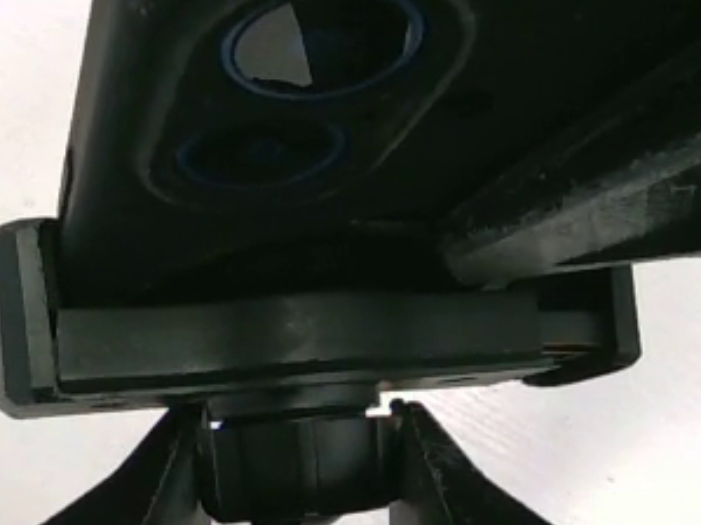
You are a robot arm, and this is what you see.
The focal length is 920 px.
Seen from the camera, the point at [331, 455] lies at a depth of 0.12 m.
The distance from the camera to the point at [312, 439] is 0.12 m.
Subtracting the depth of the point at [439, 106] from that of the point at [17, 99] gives 0.28 m.
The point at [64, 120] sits 0.36 m from the camera.
